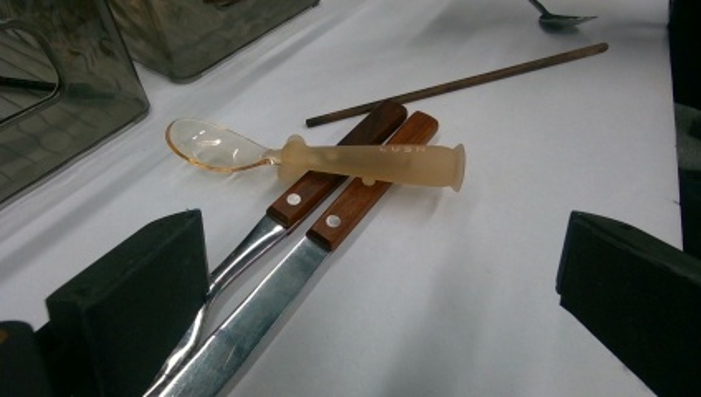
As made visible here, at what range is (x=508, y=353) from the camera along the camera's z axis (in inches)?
5.01

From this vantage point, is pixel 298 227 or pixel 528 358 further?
pixel 298 227

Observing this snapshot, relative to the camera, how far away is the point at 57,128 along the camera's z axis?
153mm

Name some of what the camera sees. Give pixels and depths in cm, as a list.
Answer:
- knife (364,205): 15.4 cm
- metal spoon (562,17): 29.2 cm
- amber plastic spoon (364,157): 15.3 cm
- fork (319,187): 15.7 cm

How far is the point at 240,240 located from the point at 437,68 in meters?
0.176

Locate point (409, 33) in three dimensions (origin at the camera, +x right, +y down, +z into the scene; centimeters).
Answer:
(4.6, -12.5, 27.1)

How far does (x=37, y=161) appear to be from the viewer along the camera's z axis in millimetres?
152

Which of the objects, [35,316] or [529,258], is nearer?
[35,316]

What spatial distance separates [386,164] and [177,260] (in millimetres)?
98

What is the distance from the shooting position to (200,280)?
3.15 inches

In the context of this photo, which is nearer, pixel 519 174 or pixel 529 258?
pixel 529 258

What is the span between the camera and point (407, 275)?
0.144 meters

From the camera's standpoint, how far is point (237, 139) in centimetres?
16.7

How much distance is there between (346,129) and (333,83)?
0.144 ft

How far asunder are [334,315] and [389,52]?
0.192 m

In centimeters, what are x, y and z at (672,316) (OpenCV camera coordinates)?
(5.5, 2.0, 6.0)

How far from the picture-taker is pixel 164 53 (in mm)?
197

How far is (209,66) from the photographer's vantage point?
0.217 metres
